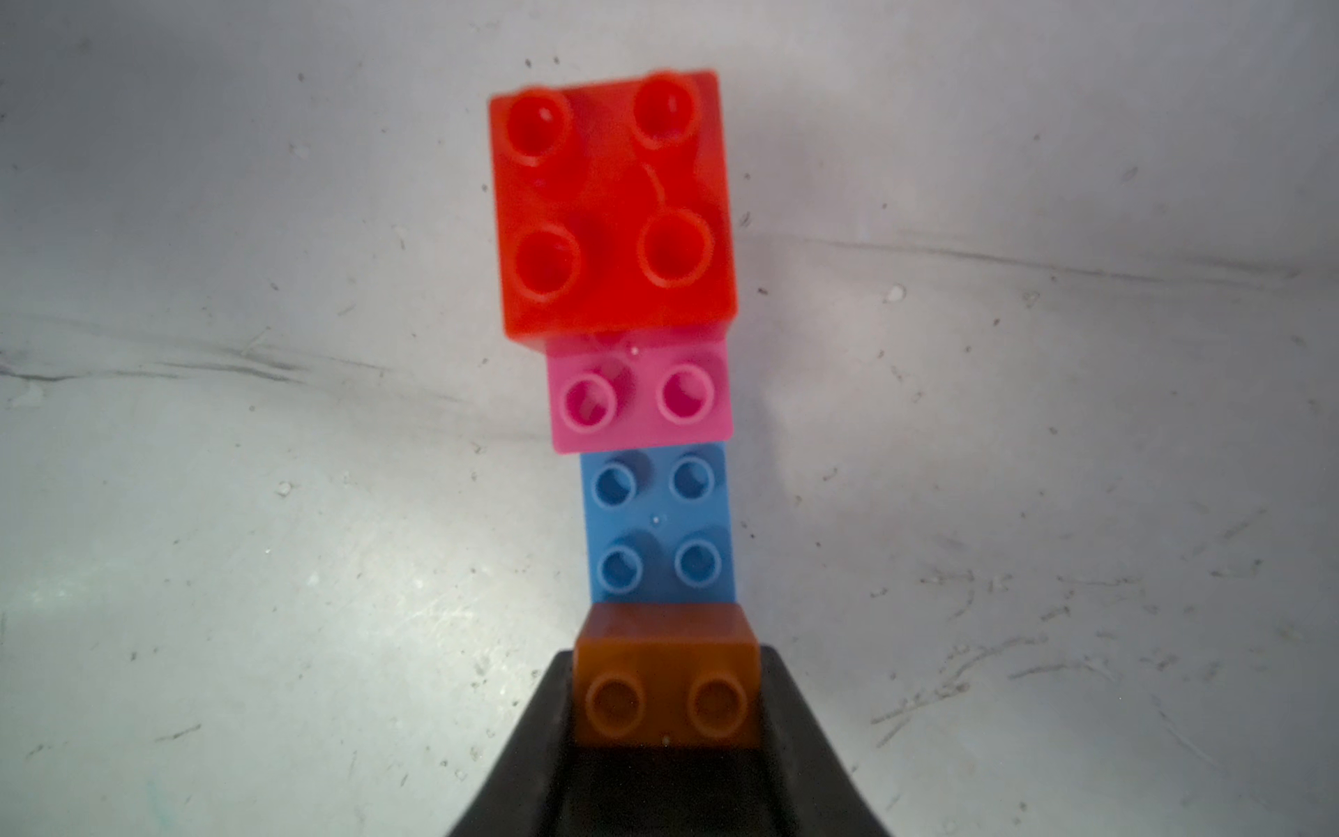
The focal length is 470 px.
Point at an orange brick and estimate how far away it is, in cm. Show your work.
Position in the image: (667, 664)
Edges: (573, 674), (760, 675)
Apparent span = √((760 - 573)² + (675 - 674)²) = 187 px
Real span ≈ 3.0 cm
Depth = focal length × real span / apparent span = 470 × 3.0 / 187 = 7.5 cm
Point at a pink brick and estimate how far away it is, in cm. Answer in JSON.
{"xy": [639, 388], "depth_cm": 7.8}
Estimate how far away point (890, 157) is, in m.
0.119
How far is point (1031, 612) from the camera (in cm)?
11.7
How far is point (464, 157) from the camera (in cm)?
12.3
